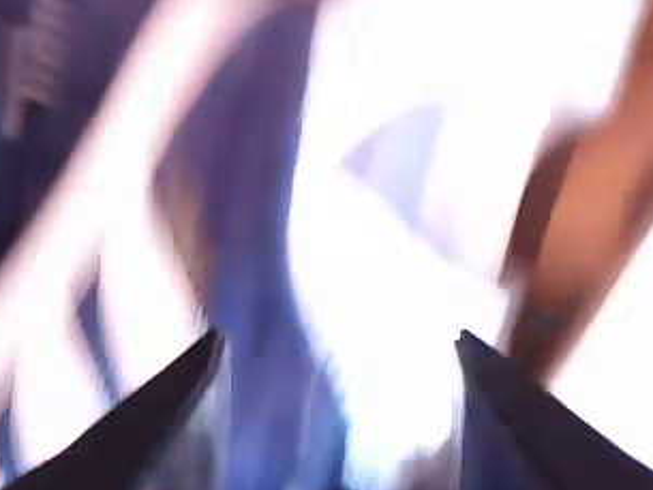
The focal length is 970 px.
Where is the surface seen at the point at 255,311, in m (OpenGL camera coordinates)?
(-0.015, -0.014, -0.207)

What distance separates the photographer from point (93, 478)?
0.305 ft

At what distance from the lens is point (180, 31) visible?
247 millimetres

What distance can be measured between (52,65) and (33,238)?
49mm

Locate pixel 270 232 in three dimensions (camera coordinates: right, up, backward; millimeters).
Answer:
(-12, 3, -218)

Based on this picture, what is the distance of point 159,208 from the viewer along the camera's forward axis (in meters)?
0.231

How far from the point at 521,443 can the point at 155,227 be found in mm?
145

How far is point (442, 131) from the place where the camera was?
226mm

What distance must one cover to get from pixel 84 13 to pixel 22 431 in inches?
4.18

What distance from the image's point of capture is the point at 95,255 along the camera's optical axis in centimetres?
23.0

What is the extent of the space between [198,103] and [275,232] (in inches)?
1.69

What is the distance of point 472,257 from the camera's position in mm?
215

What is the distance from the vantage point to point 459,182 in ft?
0.723

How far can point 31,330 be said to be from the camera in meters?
0.225

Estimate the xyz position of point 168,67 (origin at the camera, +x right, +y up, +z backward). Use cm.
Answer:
(-4.0, 4.5, -24.3)

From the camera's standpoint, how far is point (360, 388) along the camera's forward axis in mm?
198

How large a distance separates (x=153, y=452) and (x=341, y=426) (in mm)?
102

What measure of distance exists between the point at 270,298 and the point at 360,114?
0.168ft
